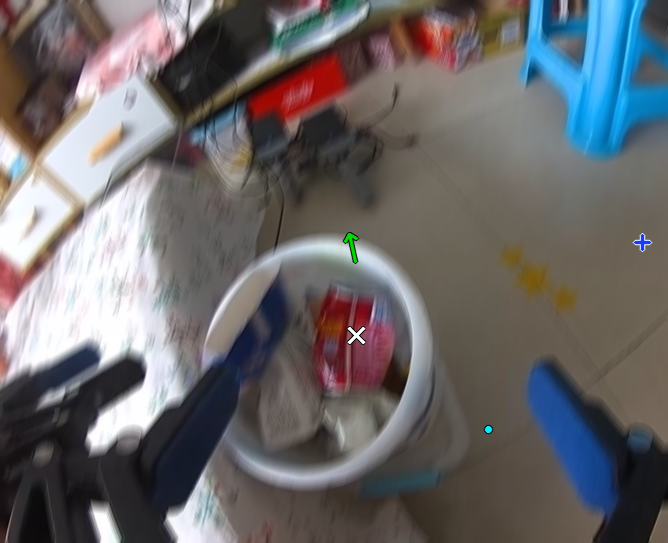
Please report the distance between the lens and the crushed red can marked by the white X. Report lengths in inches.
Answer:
11.0
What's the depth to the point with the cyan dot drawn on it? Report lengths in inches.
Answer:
17.0
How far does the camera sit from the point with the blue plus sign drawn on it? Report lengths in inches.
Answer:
17.7
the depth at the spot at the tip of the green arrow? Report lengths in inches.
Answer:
26.9
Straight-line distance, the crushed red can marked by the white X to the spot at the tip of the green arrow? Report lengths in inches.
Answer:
16.5
